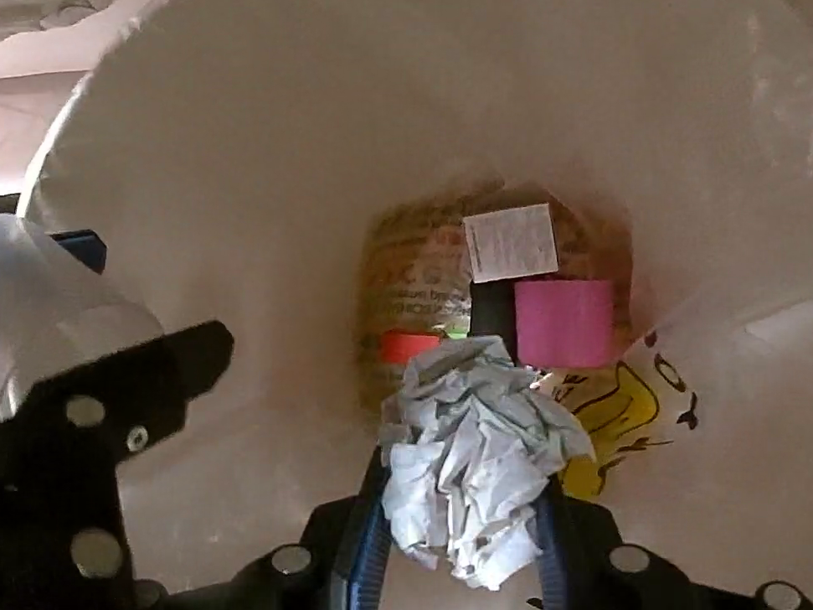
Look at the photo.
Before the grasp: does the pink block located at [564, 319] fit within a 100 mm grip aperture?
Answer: Yep.
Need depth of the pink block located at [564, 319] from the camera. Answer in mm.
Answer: 311
